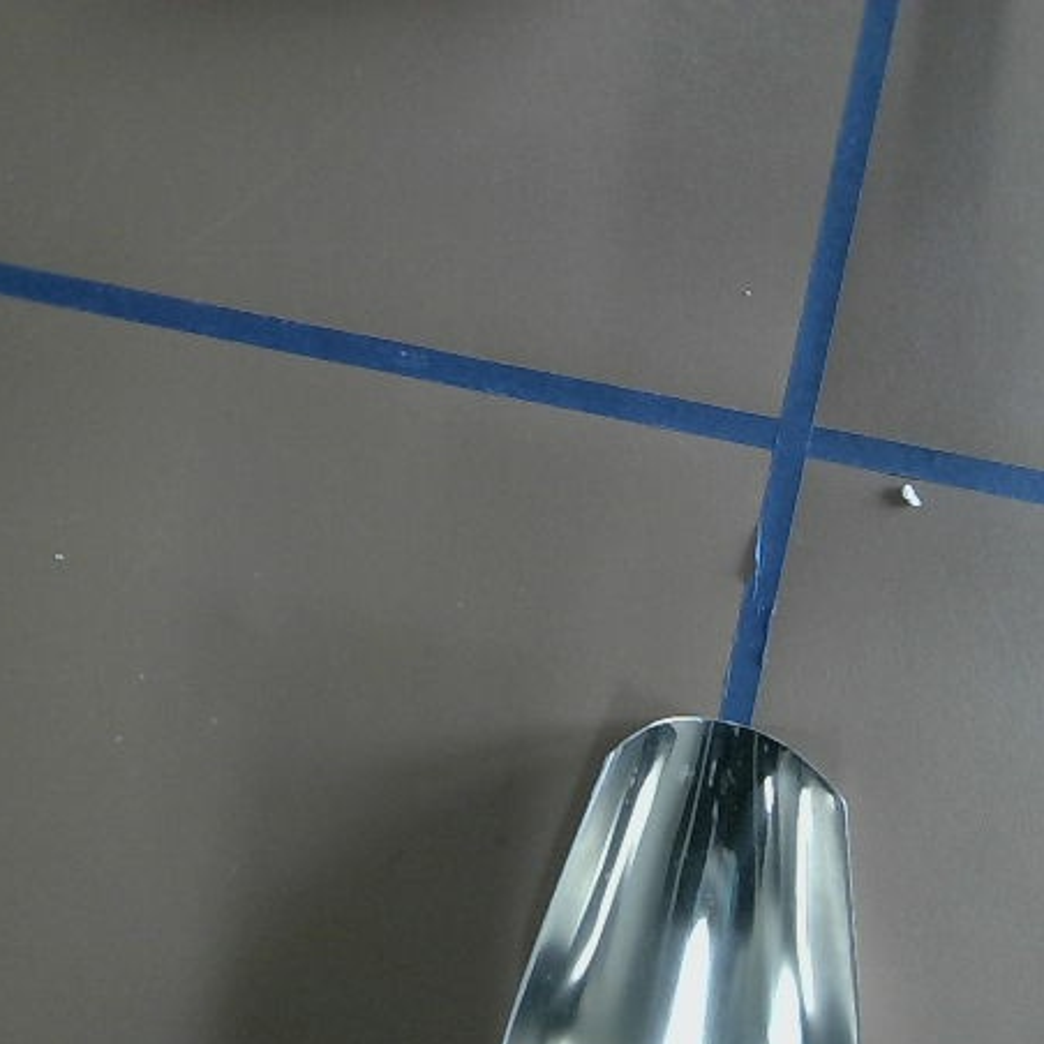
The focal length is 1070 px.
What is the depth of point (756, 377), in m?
0.329
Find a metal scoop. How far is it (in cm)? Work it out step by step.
Pixel: (689, 980)
Opposite edges: (546, 913), (851, 913)
Span in pixels = 851 - 546 = 305 px
Real span: about 8.8 cm
Distance from the camera = focal length * real span / span in pixels = 1070 * 8.8 / 305 = 30.9 cm
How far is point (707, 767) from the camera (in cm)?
31.0
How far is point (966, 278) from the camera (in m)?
0.329
